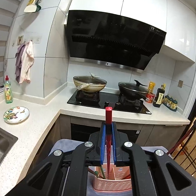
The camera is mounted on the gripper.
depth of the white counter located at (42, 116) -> 577 mm
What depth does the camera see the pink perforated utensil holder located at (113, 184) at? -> 232 mm
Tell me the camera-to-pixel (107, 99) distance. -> 1017 mm
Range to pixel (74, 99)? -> 906 mm
